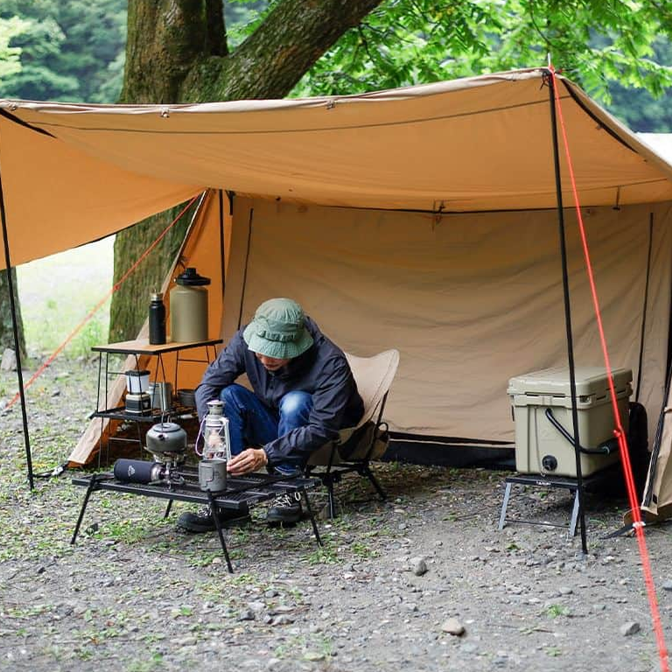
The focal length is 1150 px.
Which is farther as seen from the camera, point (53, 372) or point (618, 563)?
point (53, 372)

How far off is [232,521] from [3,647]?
1359 millimetres

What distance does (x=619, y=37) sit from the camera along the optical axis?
9.54 meters

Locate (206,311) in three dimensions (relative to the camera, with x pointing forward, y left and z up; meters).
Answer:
(5.81, 0.65, 0.13)

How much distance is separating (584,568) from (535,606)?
0.43 m

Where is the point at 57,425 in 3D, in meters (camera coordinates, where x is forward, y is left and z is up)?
(6.78, 1.63, -0.52)

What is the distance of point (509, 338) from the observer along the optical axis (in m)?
5.66

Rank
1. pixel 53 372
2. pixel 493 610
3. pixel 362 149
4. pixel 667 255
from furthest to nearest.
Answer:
pixel 53 372 → pixel 667 255 → pixel 362 149 → pixel 493 610

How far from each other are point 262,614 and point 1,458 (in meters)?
2.82

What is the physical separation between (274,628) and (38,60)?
2386cm

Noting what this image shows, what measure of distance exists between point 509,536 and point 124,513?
1610 mm

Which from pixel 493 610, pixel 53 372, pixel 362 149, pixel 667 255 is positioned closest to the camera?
pixel 493 610

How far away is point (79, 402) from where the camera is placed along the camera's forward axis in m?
7.53

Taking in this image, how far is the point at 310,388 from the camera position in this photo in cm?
469

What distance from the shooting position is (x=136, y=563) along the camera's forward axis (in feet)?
13.7

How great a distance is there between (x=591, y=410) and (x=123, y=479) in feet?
5.91

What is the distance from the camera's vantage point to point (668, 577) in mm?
3899

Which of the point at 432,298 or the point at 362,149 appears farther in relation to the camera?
the point at 432,298

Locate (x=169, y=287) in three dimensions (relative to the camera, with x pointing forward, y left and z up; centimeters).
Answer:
(598, 86, 25)

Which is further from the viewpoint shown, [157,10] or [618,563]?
[157,10]

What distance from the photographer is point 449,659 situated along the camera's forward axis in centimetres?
325

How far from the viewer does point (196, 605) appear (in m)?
3.71

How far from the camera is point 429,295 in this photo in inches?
231
